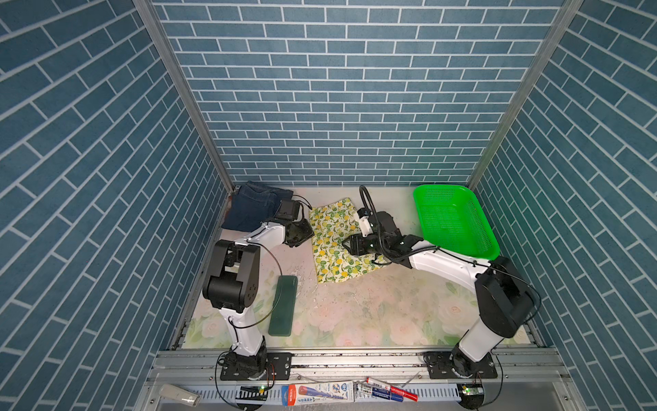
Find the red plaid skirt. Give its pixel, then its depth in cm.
(230, 197), 112.0 cm
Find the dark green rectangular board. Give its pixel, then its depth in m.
(281, 323), 0.816 m
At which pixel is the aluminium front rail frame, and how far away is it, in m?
(318, 381), 0.731 m
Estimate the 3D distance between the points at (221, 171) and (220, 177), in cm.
3.6
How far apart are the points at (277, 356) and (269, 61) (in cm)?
94.2
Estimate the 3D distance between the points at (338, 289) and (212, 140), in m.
0.803
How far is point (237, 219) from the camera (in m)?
1.049
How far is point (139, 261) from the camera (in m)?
0.703
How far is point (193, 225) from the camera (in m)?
0.969
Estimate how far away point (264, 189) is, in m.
1.129
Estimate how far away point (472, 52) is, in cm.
82.2
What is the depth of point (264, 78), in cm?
88.2
